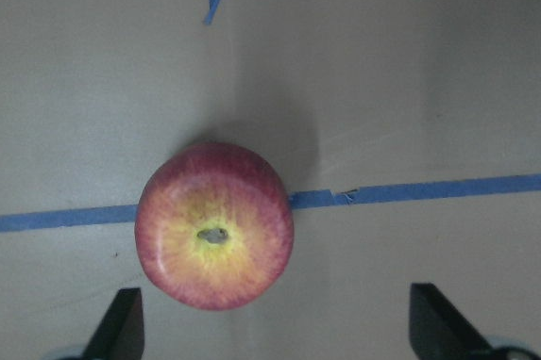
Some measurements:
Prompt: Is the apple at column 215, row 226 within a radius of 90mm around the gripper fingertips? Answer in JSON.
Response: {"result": true}

